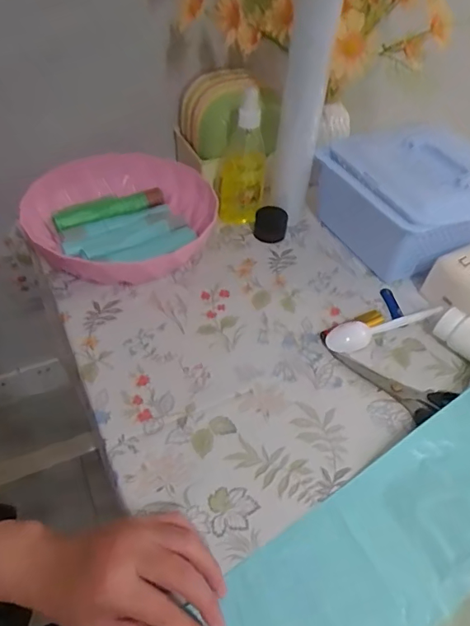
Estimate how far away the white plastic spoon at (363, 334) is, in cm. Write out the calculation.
Edge pixels: (330, 349), (440, 306)
True span across the view ≈ 13.7 cm
Span in pixels = √((440 − 330)² + (349 − 306)²) = 118 px
Focal length ≈ 480 px
Depth = focal length × true span / span in pixels = 480 × 13.7 / 118 = 55.7 cm
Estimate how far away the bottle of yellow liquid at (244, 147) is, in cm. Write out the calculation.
Edge pixels: (250, 86), (238, 224)
True span across the view ≈ 19.0 cm
Span in pixels = √((250 − 238)² + (224 − 86)²) = 139 px
Depth = focal length × true span / span in pixels = 480 × 19.0 / 139 = 65.6 cm
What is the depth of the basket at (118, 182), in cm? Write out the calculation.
Edge pixels: (18, 217), (217, 217)
True span across the view ≈ 26.3 cm
Span in pixels = 217 − 18 = 199 px
Depth = focal length × true span / span in pixels = 480 × 26.3 / 199 = 63.4 cm
